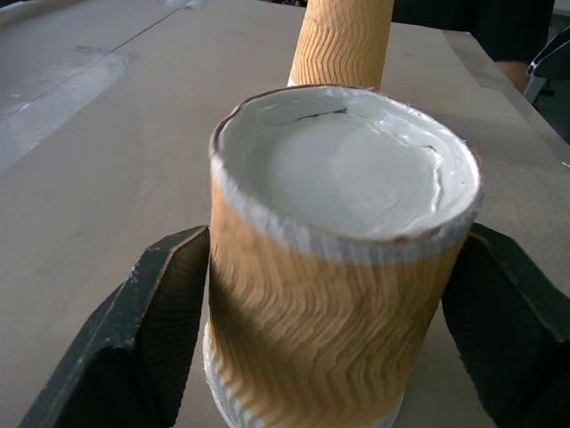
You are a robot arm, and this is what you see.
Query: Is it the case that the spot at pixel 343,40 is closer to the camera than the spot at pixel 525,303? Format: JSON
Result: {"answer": false}
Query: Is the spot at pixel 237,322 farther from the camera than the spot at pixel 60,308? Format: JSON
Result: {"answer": false}
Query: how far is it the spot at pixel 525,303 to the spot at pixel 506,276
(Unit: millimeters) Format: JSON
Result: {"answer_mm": 6}
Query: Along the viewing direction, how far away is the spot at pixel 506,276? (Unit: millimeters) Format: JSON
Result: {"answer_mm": 67}
